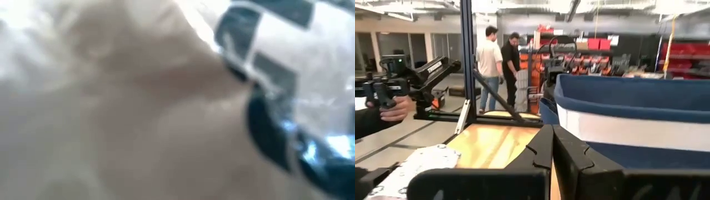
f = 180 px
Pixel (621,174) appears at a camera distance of 0.04 m.
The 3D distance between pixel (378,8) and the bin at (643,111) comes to 6.40 m.
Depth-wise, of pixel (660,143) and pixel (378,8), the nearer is pixel (660,143).
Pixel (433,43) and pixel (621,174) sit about 5.68 m from each other.
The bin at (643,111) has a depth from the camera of 0.15 m.
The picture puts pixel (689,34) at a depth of 3.49 m.
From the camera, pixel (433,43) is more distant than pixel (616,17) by 1.00 m.
